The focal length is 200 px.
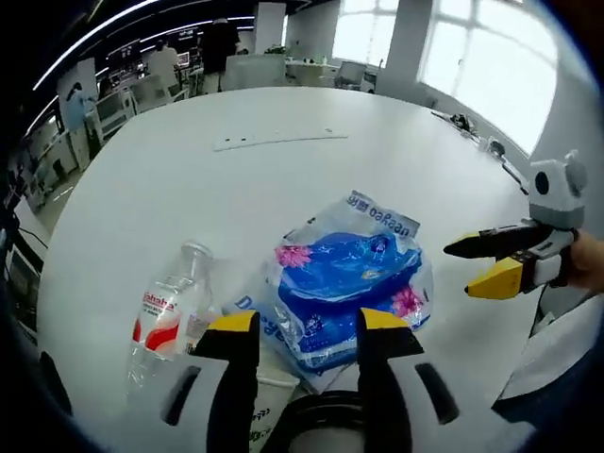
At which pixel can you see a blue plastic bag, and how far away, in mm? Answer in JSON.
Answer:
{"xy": [343, 279], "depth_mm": 155}

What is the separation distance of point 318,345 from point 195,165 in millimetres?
327

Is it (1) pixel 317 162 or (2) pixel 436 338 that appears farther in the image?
(1) pixel 317 162

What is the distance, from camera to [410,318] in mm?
152

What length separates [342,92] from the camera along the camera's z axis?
80.2 cm

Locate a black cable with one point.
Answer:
(316, 429)

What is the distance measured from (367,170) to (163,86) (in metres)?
2.07

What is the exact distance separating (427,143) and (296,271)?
0.60m

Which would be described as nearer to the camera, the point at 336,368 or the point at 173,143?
the point at 336,368

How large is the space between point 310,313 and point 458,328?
18.4 centimetres

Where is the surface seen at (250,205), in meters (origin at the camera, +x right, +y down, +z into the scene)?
(-0.074, -0.025, 0.248)

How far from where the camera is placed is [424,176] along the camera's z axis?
0.36 m

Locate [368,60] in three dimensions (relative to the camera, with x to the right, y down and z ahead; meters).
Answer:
(1.049, -2.856, 2.486)

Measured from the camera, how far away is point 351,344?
0.13 metres

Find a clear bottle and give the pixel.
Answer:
(170, 307)

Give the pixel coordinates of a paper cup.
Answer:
(264, 415)

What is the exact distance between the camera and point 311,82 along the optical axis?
2.72 meters

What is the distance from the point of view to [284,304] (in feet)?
0.43

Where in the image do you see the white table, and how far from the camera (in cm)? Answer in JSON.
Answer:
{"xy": [190, 179], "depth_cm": 27.1}

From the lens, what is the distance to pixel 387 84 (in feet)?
3.83

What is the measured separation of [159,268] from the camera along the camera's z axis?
17.1cm

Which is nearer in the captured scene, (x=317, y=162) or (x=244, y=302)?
(x=244, y=302)
